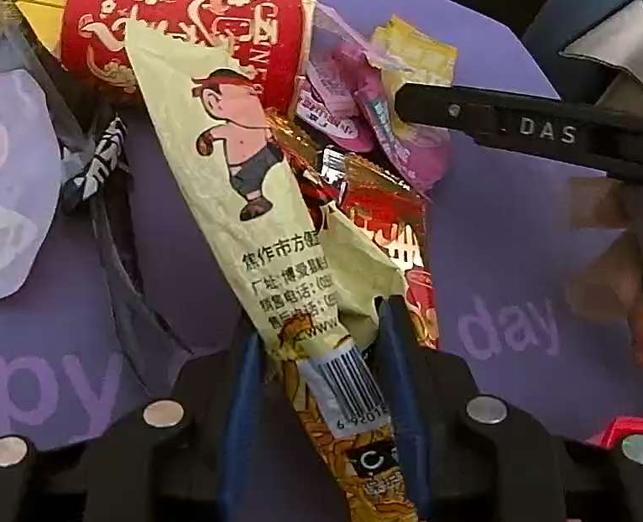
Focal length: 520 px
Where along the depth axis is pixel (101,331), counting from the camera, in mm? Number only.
139
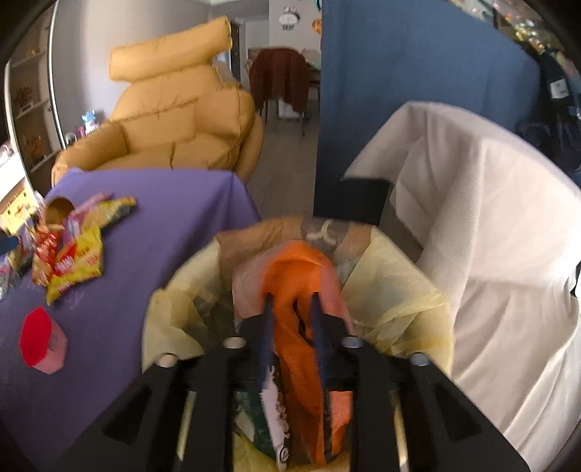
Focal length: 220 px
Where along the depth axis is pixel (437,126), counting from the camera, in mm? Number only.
216
